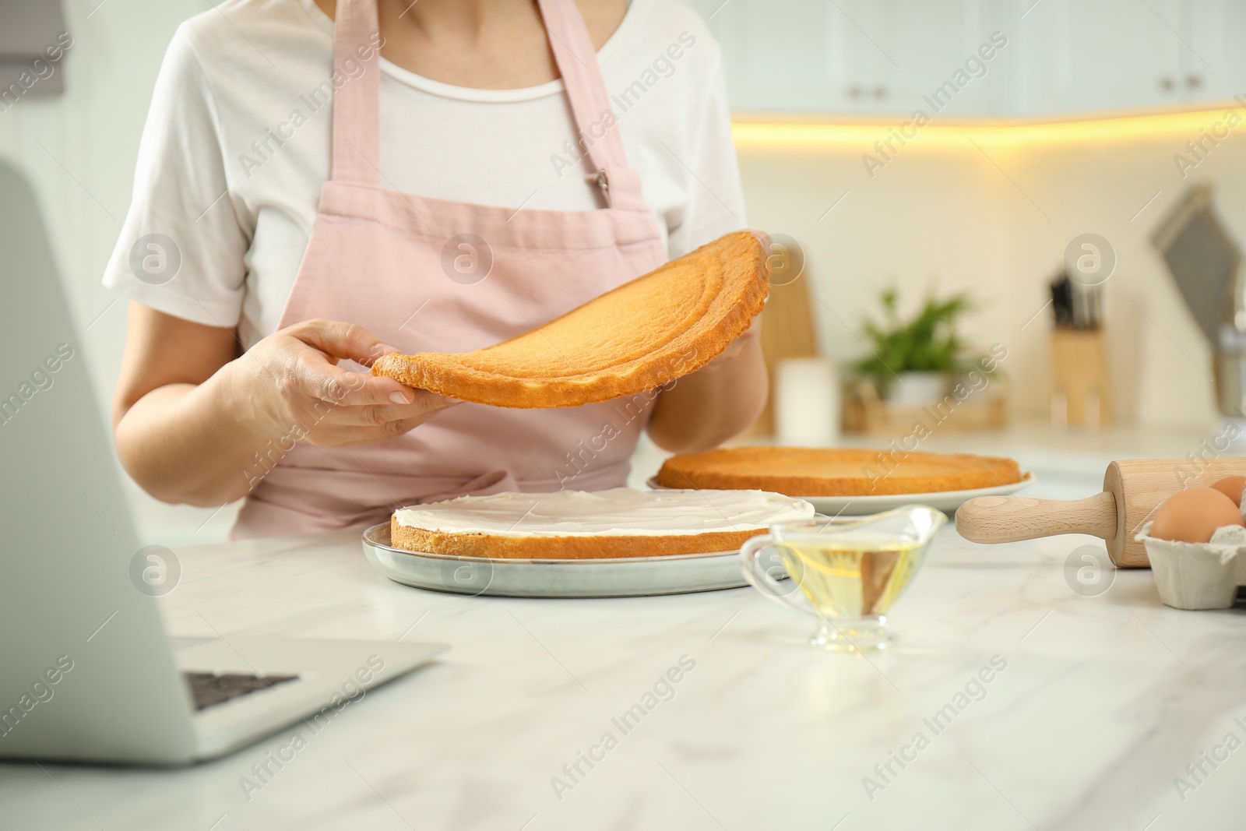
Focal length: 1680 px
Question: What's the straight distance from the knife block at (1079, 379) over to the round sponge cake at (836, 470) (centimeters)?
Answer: About 152.0 cm

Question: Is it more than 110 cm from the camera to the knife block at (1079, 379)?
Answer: Yes

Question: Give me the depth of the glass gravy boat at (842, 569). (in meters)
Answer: About 0.862 m

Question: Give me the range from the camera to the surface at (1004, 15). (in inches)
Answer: About 104.9 in

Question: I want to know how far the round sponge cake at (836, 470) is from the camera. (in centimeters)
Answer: About 125.4 cm

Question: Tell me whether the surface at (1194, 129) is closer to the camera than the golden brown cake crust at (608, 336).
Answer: No

